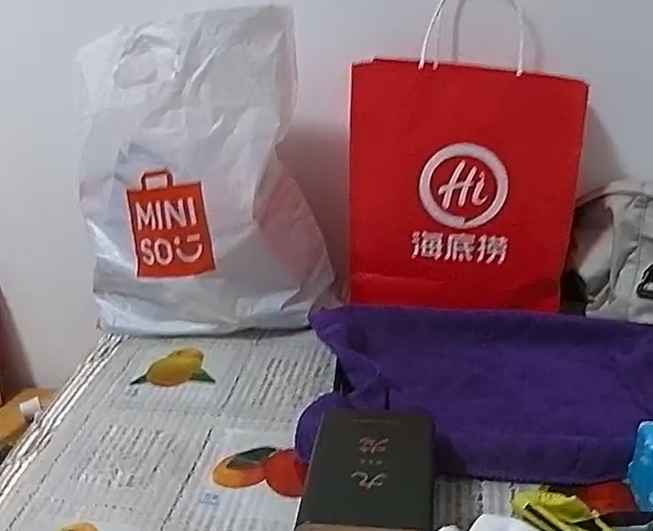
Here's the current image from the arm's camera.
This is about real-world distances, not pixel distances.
(1) Pixel 416,260 to pixel 492,325, how far?
Solution: roughly 10.5 cm
(2) I'd like the distance from the camera to pixel 449,421.
Solution: roughly 48.7 cm
(3) how far pixel 612,10 from pixel 439,388
Solution: roughly 48.1 cm
